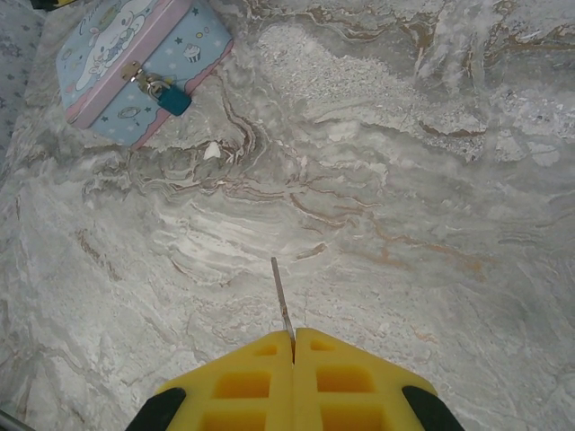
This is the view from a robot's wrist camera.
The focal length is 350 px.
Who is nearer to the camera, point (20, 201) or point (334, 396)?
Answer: Point (334, 396).
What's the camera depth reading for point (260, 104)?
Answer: Approx. 31.3 cm.
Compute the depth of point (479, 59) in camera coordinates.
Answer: Approx. 21.9 cm.
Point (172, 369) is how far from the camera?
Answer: Approx. 29.1 cm.
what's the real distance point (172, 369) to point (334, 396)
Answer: Approx. 27.1 cm.
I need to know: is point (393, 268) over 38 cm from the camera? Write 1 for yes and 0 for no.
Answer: 0
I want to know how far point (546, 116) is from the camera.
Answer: Approx. 19.2 cm.
